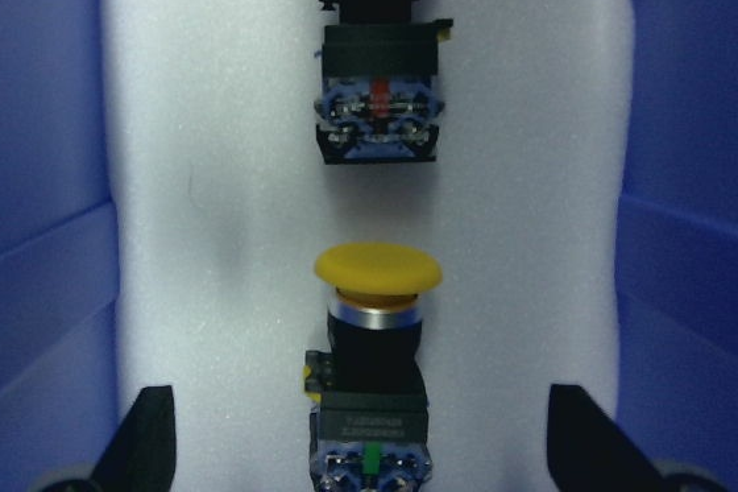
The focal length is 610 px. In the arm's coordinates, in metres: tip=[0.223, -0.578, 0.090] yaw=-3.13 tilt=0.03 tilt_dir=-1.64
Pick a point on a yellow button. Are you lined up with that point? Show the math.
Yellow button: at (378, 268)
Spot straight below the gripper: (361, 359)
Offset right in the image ≈ 0.006 m
Offset up in the image ≈ 0.027 m
Image right, in the arm's axes = (cos(yaw), sin(yaw)) = (cos(-3.13), sin(-3.13)) = (-1.000, -0.012)
Image up, in the arm's axes = (-sin(yaw), cos(yaw)) = (0.012, -1.000)
Move = offset right * image right + offset up * image up = 0.006 * (-1.000, -0.012) + 0.027 * (0.012, -1.000) = (-0.006, -0.027) m
Target = tip + move = (0.223, -0.578) + (-0.006, -0.027) = (0.217, -0.605) m
Length of the move = sqrt((-0.006)^2 + (-0.027)^2) = 0.028 m
Lined up (within 0.02 m)? 0.028 >= 0.02, so no
